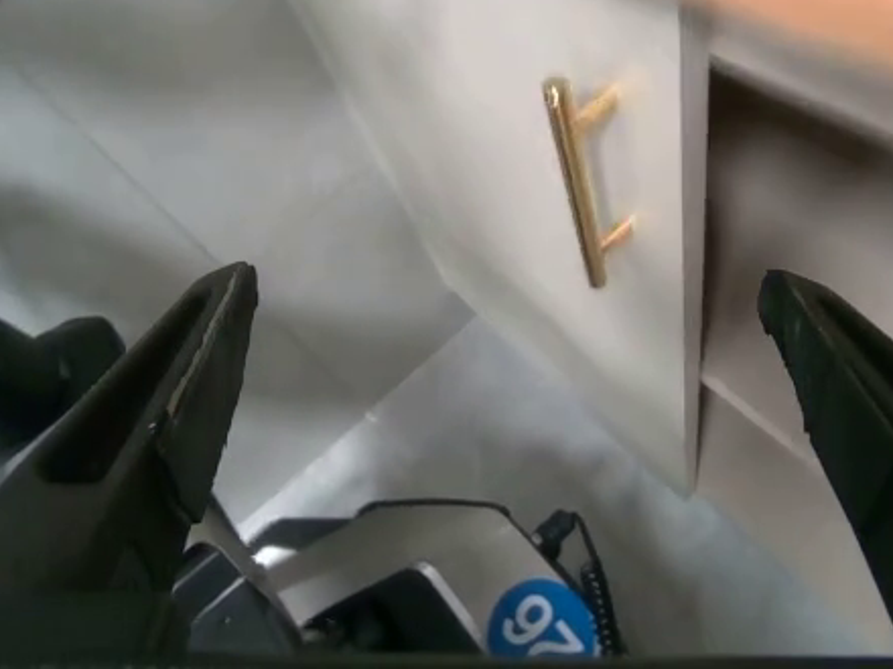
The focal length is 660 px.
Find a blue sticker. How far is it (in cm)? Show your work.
Position in the image: (540, 619)
Opposite edges: (489, 619), (590, 616)
Size in pixels = √((590 - 489)² + (619 - 616)²) = 101 px
True size ≈ 9.4 cm
Distance = focal length · true size / size in pixels = 660 · 9.4 / 101 = 61.4 cm
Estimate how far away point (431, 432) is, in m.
1.012
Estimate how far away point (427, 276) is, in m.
1.000
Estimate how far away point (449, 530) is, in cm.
66.8
